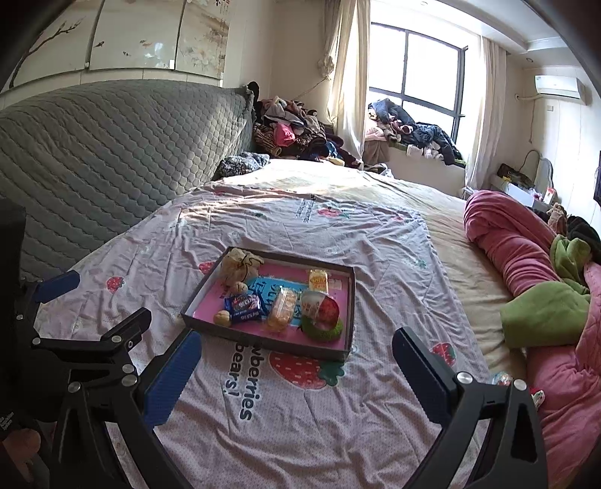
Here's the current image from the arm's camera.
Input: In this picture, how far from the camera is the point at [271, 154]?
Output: 1.67 meters
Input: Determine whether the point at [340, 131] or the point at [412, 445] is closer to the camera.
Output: the point at [412, 445]
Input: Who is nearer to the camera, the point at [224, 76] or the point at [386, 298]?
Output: the point at [386, 298]
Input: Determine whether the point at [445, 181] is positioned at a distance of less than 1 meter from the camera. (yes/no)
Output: no
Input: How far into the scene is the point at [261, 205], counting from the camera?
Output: 0.80 meters
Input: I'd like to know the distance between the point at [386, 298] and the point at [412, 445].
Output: 0.32 meters
